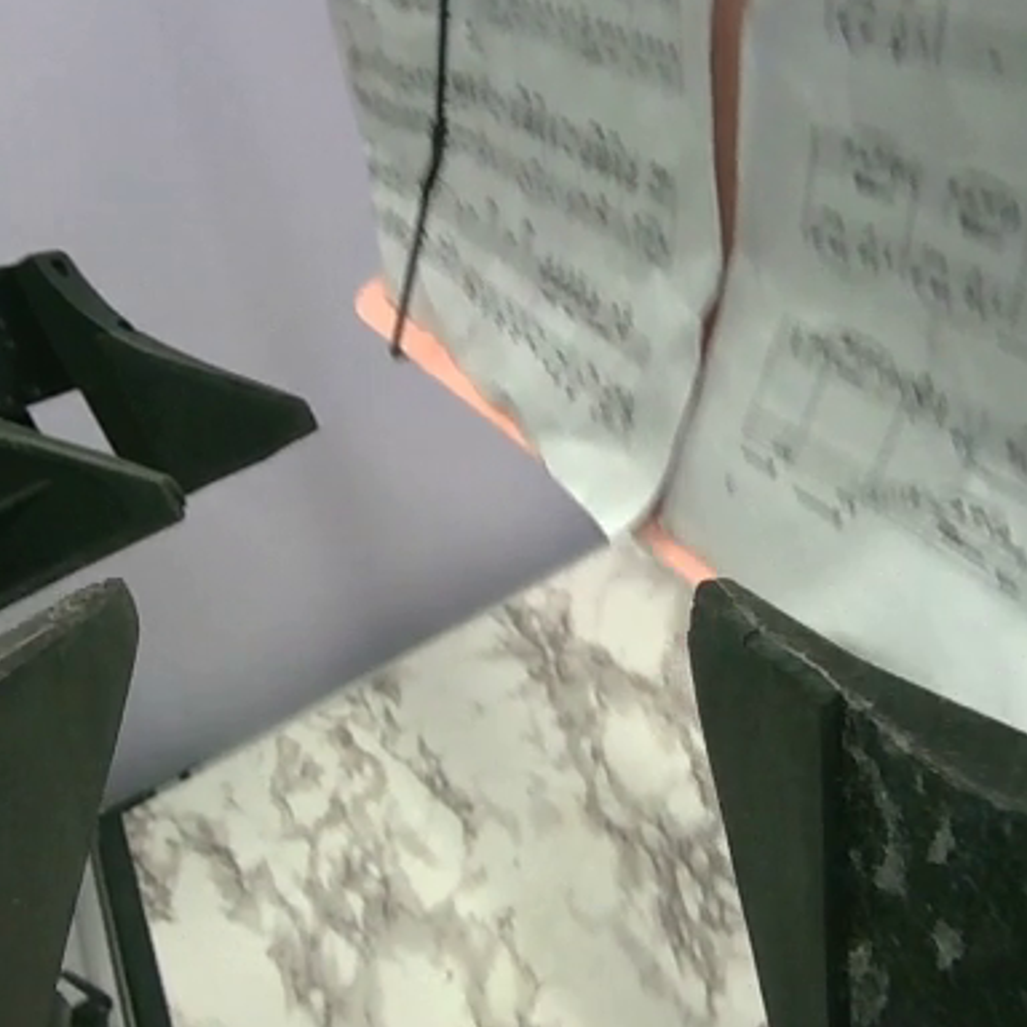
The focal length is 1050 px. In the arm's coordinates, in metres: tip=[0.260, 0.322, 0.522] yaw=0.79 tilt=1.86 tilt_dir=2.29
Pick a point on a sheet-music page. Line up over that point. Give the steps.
Sheet-music page: at (1017, 92)
Going straight down, the gripper lands: below the picture
Offset right in the picture ≈ 0.106 m
Offset up in the picture ≈ 0.051 m
Picture right, in the arm's axes = (cos(yaw), sin(yaw)) = (cos(0.79), sin(0.79)) = (0.704, 0.710)
Picture up, in the arm's axes = (-sin(yaw), cos(yaw)) = (-0.710, 0.704)
Move = offset right · picture right + offset up · picture up = 0.106 · (0.704, 0.710) + 0.051 · (-0.710, 0.704) = (0.038, 0.111) m
Target = tip + move = (0.260, 0.322) + (0.038, 0.111) = (0.298, 0.433) m
Length of the move = √(0.038² + 0.111²) = 0.117 m
Lined up already (within 0.02 m)? 0.117 ≥ 0.02, so no
